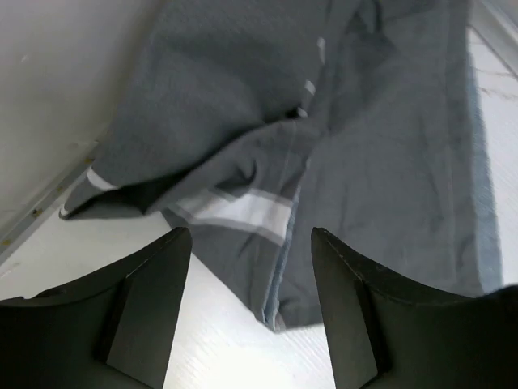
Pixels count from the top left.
Q1. how far forward along the approach axis is the cloth near x=354, y=117 relative to the finger tips
[mm] Reply in plain English.
A1. About 158mm.

Q2. sideways move needed to align with the cloth near x=354, y=117 in mm? Reply in plain English.
A2. About 92mm to the right, I think.

